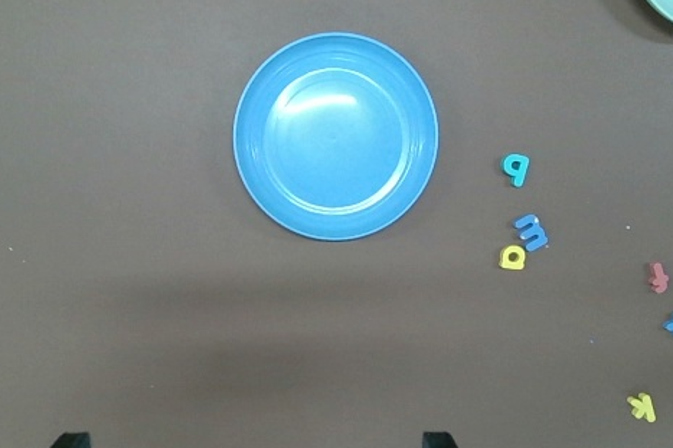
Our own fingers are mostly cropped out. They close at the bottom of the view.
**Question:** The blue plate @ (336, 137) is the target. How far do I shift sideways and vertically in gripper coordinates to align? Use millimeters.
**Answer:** 51 mm to the right and 123 mm up

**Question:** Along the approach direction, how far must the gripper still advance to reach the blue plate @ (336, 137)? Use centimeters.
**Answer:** 40.0 cm

